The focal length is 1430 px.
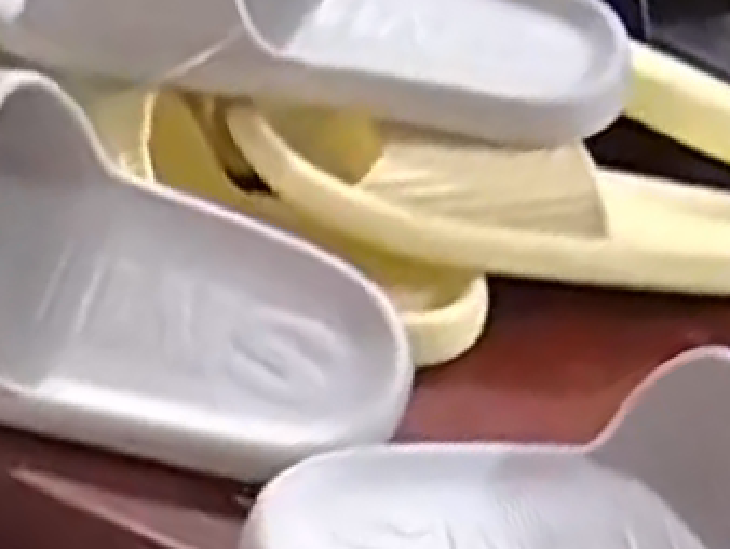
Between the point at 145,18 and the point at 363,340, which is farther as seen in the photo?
the point at 145,18

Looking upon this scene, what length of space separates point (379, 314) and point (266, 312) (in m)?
0.041

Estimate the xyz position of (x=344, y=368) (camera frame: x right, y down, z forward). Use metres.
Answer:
(-0.007, 0.034, 0.513)

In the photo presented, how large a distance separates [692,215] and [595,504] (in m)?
0.237

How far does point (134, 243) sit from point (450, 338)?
13.9 centimetres

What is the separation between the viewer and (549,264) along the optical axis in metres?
0.589

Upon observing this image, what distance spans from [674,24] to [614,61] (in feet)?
0.856

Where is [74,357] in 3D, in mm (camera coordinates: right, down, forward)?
(-105, 30, 509)

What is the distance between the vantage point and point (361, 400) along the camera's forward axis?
0.509m

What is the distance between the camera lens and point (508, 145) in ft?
1.938

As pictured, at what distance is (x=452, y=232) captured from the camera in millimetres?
581

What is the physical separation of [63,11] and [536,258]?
220mm

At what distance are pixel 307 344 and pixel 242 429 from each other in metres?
0.039

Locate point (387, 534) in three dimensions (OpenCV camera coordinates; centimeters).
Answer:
(0.7, 8.6, 46.7)

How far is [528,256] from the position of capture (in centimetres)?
58.7

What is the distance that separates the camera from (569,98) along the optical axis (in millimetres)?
597

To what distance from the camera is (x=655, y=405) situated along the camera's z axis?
50.5 centimetres

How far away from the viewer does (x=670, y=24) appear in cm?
84.4

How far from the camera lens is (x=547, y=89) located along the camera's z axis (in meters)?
0.601
